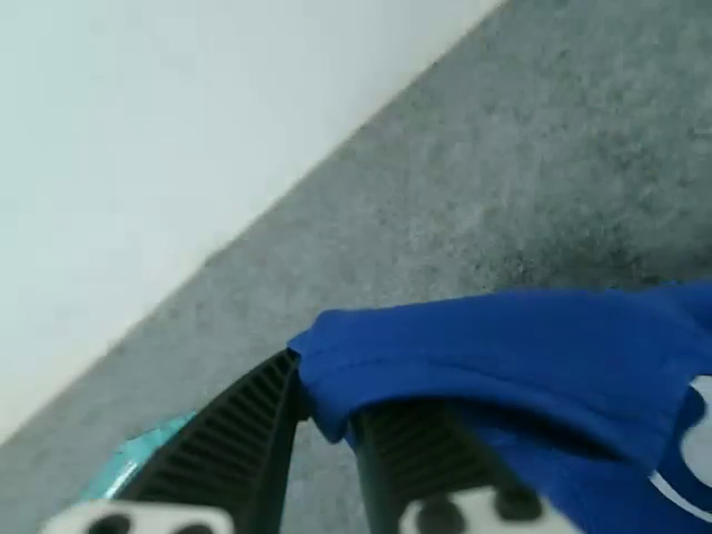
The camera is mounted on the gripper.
Operator: Give the 3D distance separating pixel (649, 168) and pixel (399, 246).
Robot: 17.6 centimetres
Operator: How far away does pixel (267, 338) sit from the point where this was shot?
Robot: 42.1 centimetres
Operator: Guess how far pixel (649, 168) is from the lens.
Robot: 32.4 centimetres
Operator: How far is pixel (91, 270) from where the picture was taken?
Robot: 46.7 centimetres
Operator: Do you think pixel (554, 186) or pixel (91, 433) is closer to the camera?
Robot: Pixel (554, 186)
